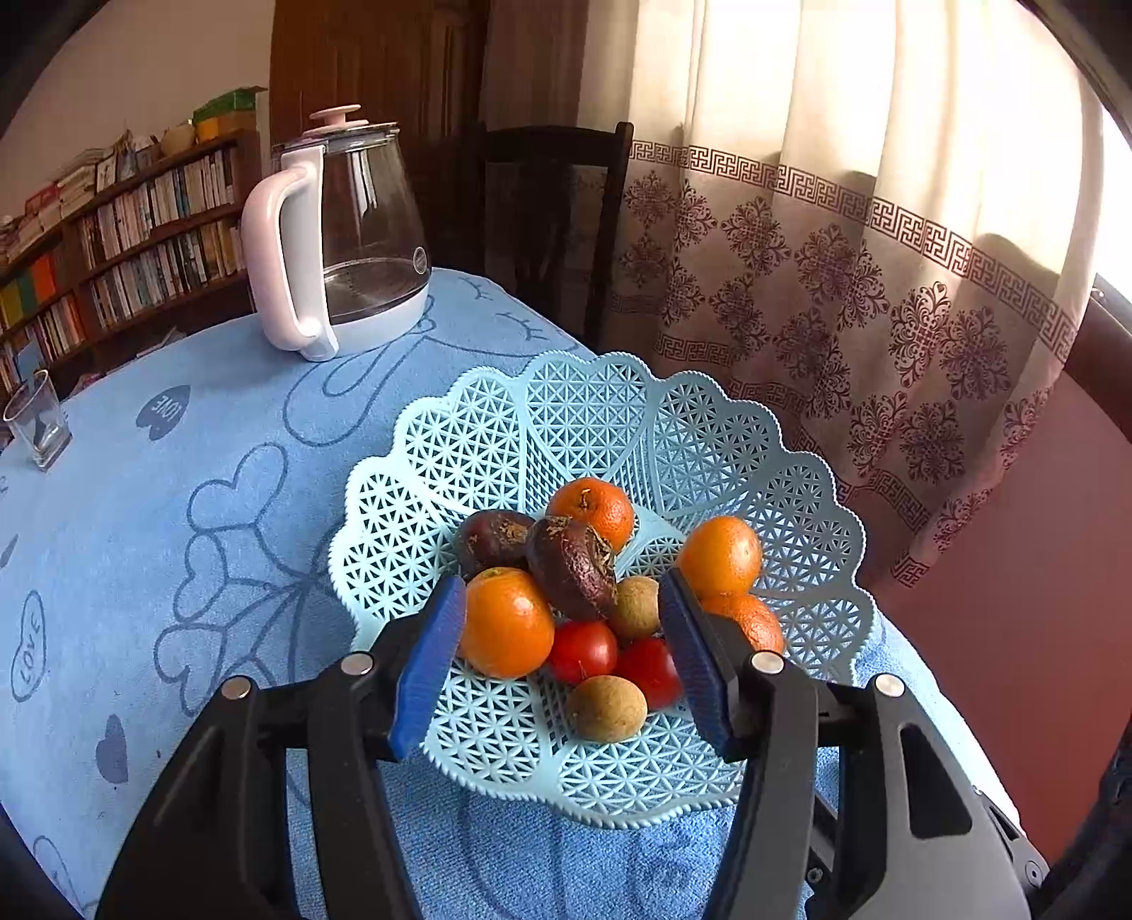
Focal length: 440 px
Looking at the gripper camera image, is the dark brown round fruit @ 567,557 narrower than 1.6 cm?
=> Nope
Against the dark brown round fruit @ 567,557, is the white handle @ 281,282 farther from or nearer to the camera? Reply farther or closer.
=> Farther
To reach the pale blue lattice basket @ 693,455 in this image, which way should the orange @ 509,624 go vertically?
=> Up
is the white handle down or up from the dark brown round fruit @ 567,557 in the photo? one word answer
=> Up
To reach the white handle, which way would the pale blue lattice basket @ 693,455 need to slide across the image, right or left?
=> Left
From where the camera sits, is the dark brown round fruit @ 567,557 closer or farther than the pale blue lattice basket @ 693,455?
=> Closer
